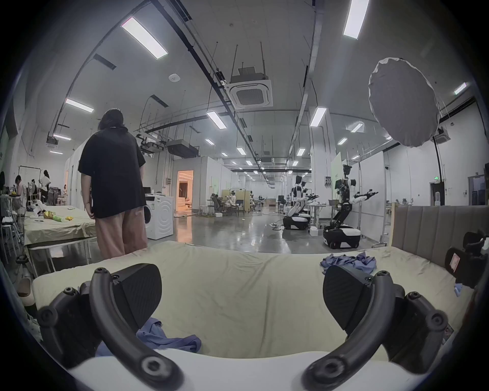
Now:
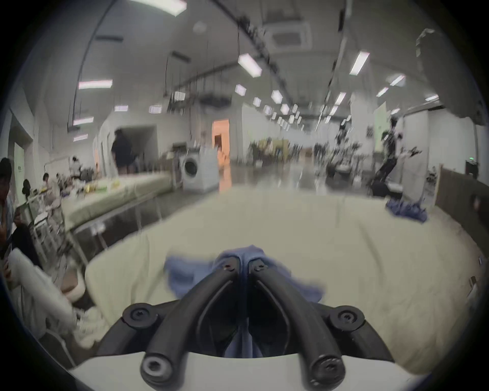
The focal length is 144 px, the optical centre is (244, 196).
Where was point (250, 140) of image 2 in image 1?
[212, 191]
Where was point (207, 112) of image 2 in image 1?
[174, 160]
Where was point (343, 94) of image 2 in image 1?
[304, 147]
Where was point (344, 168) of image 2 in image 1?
[302, 218]
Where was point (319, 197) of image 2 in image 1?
[247, 255]
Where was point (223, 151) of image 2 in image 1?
[188, 198]
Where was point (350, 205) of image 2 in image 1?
[277, 265]
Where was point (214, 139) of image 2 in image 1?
[178, 187]
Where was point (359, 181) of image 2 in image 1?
[316, 229]
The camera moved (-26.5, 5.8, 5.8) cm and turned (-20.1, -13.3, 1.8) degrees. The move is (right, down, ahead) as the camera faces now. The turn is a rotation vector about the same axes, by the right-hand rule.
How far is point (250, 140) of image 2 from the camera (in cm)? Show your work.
Match in image 1: (212, 191)
Lens distortion: small
With the camera's turn undone = (212, 191) rotated by (20.1, 13.3, -1.8) degrees = (244, 139)
Disparity in x = 244 - 250 = -6 px, too small to triangulate
Depth: about 693.4 cm
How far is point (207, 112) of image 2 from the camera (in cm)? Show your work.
Match in image 1: (174, 160)
Lens distortion: too large to triangulate
Depth: about 685.3 cm
